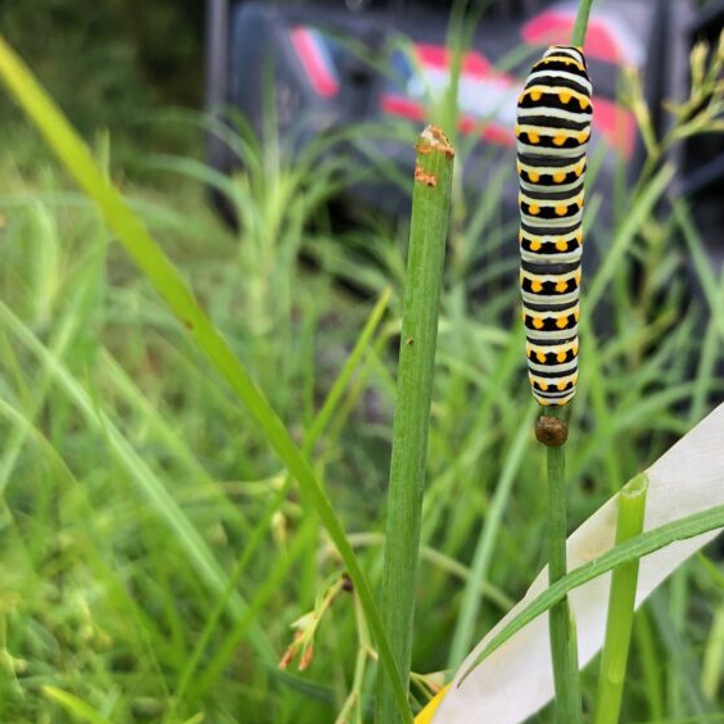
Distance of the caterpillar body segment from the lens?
The caterpillar body segment sits about 0.153 meters away.
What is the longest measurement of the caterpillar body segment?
Maybe 0.038 meters.
